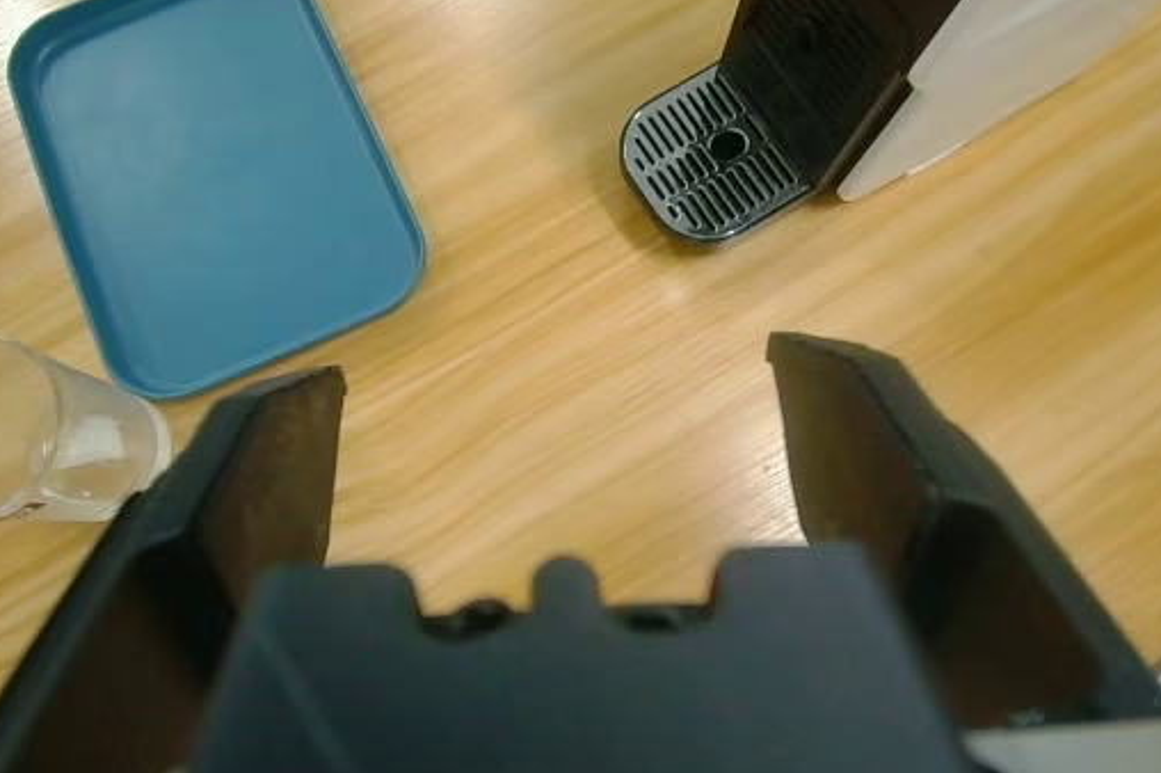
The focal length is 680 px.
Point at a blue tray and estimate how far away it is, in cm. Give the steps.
Location: (236, 218)
Edge pixels: (58, 230), (363, 104)
Apparent span = sqrt((363 - 58)**2 + (230 - 104)**2) = 330 px
Physical span ~ 17.2 cm
Distance from the camera = focal length * physical span / apparent span = 680 * 17.2 / 330 = 35.4 cm
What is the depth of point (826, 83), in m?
0.292
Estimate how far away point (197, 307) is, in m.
0.352
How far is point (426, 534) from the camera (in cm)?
33.2
